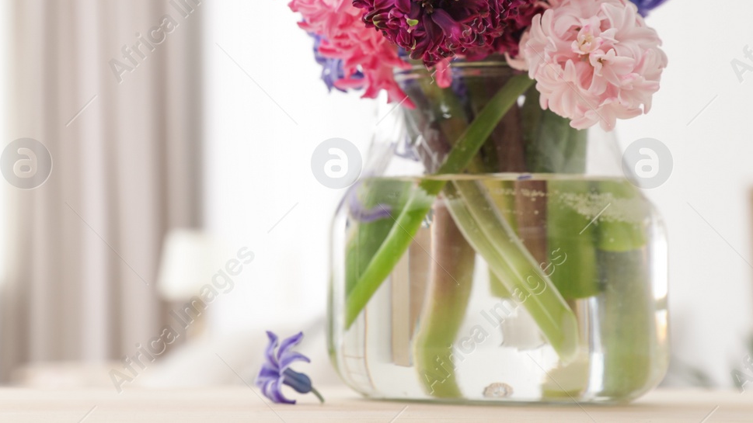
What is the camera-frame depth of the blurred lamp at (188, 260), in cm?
565.4
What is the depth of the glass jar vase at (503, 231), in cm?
131.8
